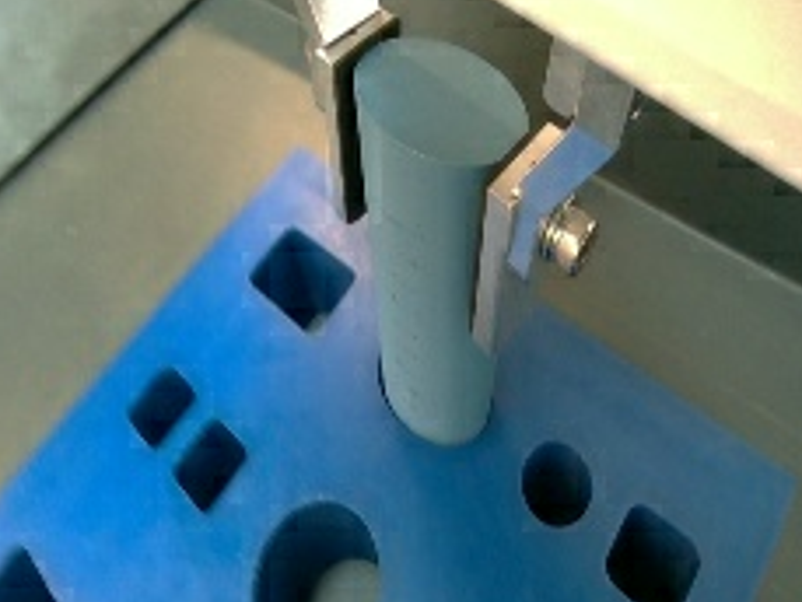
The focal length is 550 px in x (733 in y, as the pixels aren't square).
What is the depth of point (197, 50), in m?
0.415
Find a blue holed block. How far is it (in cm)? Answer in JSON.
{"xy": [590, 568], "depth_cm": 16.9}
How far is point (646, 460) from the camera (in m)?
0.180
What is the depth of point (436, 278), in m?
0.136
